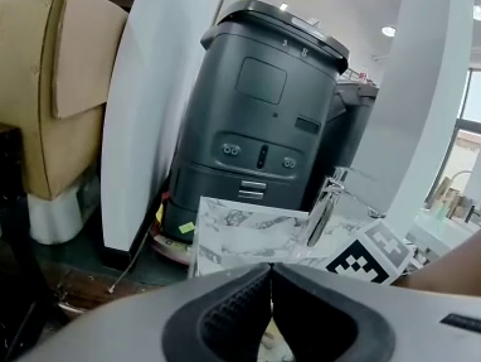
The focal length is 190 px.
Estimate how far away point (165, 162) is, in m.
1.060
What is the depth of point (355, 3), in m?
3.204
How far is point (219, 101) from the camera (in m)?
0.587
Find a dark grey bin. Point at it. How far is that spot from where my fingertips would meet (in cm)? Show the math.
Where the fingertips would meet: at (282, 257), depth ≈ 11.0 cm
Dark grey bin: at (262, 124), depth ≈ 64.1 cm
Ahead = object depth - fingertip depth = 64.1 - 11.0 = 53.1 cm
Right of the fingertips ≈ -3.1 cm
Down from the fingertips ≈ -21.0 cm
Total distance = sqrt(ahead^2 + right^2 + down^2) = sqrt(53.1^2 + (-3.1)^2 + (-21.0)^2) = 57.2 cm
